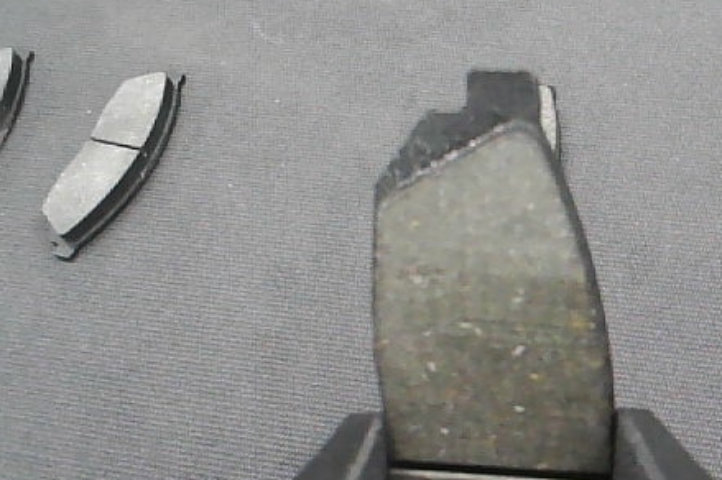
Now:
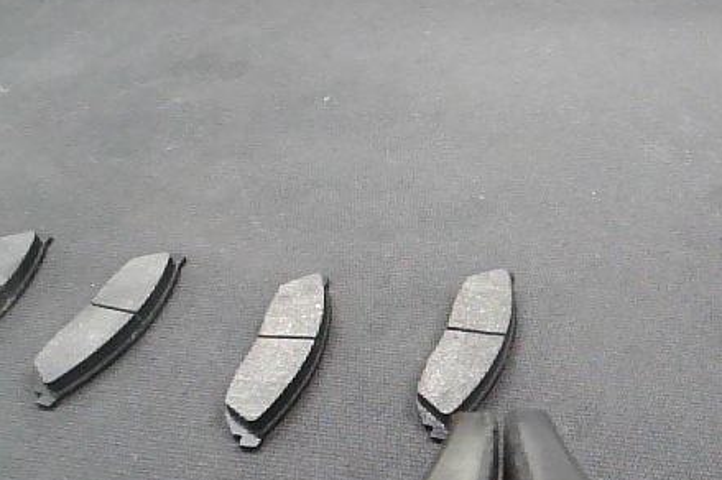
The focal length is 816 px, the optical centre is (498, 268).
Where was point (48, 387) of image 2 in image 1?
[64, 237]
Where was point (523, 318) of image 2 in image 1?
[569, 143]
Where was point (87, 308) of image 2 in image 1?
[88, 143]
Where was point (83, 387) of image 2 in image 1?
[99, 234]
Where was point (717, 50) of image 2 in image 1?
out of view
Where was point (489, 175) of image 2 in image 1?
out of view
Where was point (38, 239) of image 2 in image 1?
[17, 56]
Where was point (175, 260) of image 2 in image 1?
[173, 80]
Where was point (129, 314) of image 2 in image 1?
[134, 151]
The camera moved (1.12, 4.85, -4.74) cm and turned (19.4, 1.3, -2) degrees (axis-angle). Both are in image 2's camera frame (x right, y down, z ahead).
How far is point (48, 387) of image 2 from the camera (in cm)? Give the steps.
In image 1: (64, 237)
Lens distortion: small
Corrected for the turn = (64, 237) rotated by (-19.4, -1.3, 2) degrees = (17, 506)
Shift in y = 506 - 387 = 119 px
Pixels from centre = 506 - 268 = 238 px
Depth = (focal length * move down - pixels from centre * move ahead) / shift = (816 * 4.85 - 238 * (-4.74)) / 119 = (3957.6 - (-1128.12)) / 119 = 5085.72 / 119 = 42.7 cm
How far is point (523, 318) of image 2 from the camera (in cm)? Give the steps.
In image 1: (569, 143)
Lens distortion: small
Corrected for the turn = (569, 143) rotated by (-19.4, -1.3, 2) degrees = (550, 424)
Shift in y = 424 - 318 = 106 px
Pixels from centre = 424 - 268 = 156 px
Depth = (focal length * move down - pixels from centre * move ahead) / shift = (816 * 4.85 - 156 * (-4.74)) / 106 = (3957.6 - (-739.44)) / 106 = 4697.04 / 106 = 44.3 cm
